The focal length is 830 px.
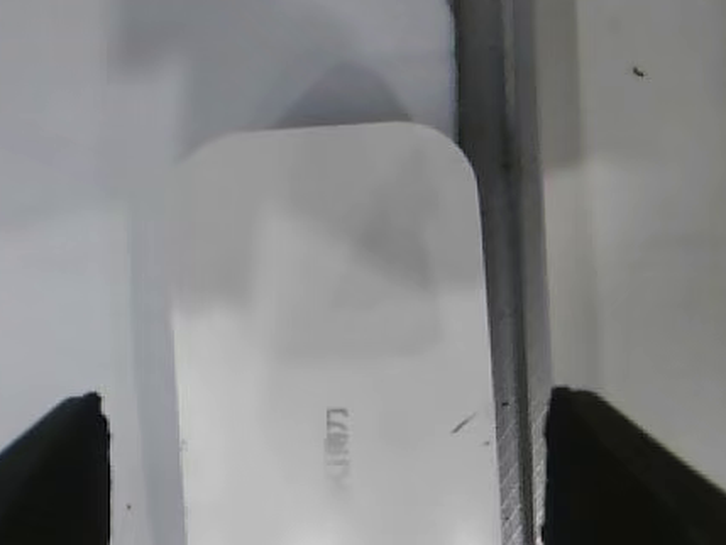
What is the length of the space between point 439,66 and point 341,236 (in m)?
0.052

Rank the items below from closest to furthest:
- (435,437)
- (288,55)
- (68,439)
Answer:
(68,439)
(435,437)
(288,55)

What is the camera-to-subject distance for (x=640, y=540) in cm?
8.9

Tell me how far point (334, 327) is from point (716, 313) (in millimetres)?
94

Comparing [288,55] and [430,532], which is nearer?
[430,532]

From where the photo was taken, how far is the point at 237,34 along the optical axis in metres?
0.186

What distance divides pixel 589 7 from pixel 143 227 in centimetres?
11.2

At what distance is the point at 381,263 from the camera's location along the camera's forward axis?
158 millimetres

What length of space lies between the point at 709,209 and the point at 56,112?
150 mm

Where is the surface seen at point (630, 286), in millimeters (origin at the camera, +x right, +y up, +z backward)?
(61, -3, -195)

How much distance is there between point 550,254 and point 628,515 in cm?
10.6

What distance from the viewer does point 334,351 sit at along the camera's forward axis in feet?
0.514

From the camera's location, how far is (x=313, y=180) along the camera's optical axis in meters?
0.160

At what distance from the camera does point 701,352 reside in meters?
0.196

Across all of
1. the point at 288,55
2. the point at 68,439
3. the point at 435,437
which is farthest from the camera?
the point at 288,55

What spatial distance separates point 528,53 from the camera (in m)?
0.187

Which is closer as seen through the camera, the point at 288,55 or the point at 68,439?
the point at 68,439

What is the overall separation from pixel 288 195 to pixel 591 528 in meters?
0.085

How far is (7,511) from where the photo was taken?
0.276 feet

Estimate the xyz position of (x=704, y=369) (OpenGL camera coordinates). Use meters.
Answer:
(0.079, -0.022, -0.196)

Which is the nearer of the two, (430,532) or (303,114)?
(430,532)

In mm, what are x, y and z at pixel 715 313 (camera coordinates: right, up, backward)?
(81, -10, -195)

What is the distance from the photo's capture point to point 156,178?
0.187 metres
